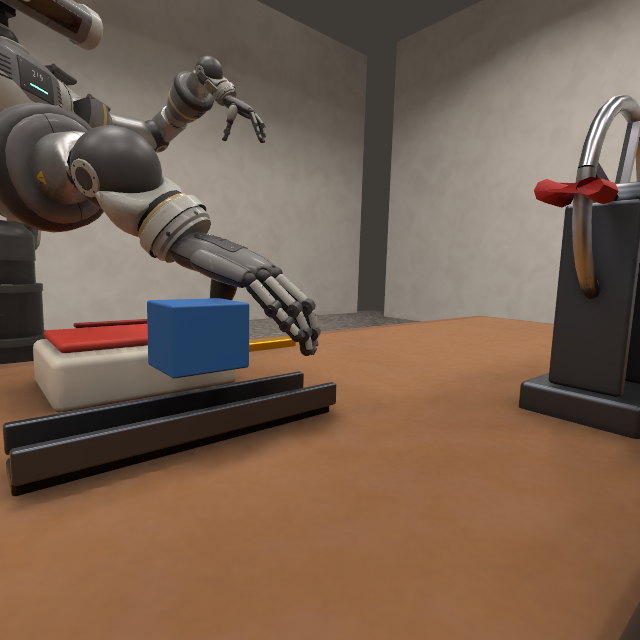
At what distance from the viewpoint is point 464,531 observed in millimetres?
216

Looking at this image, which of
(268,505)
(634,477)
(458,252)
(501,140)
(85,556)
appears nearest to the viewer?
(85,556)

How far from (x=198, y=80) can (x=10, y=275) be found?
0.700 m

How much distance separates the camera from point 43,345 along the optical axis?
1.395 feet

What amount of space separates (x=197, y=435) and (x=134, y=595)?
13.1 cm

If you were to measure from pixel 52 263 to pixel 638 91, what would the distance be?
764.2 cm

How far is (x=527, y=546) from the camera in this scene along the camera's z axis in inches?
8.10

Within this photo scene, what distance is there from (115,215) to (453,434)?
33.4 centimetres

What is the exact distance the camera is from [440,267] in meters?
7.441

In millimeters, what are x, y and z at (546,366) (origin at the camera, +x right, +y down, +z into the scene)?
(328, 67, 607)

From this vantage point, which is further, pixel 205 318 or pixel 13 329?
pixel 13 329

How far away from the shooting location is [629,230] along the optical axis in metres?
0.352

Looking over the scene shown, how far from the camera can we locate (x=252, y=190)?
709.2 cm

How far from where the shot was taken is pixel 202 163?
6477mm

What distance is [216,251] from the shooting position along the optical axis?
1.157 ft

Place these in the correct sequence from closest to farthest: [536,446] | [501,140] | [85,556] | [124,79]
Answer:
[85,556] → [536,446] → [124,79] → [501,140]

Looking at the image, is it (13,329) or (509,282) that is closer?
(13,329)

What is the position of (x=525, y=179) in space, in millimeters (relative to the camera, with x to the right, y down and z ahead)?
(3065, -2095, 6247)

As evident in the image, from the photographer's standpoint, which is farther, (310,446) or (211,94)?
(211,94)

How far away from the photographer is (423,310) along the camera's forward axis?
777.0 cm

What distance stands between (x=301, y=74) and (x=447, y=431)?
8413 mm

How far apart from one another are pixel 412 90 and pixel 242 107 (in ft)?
25.345

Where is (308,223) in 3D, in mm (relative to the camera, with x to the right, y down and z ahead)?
(-218, -1830, 7944)
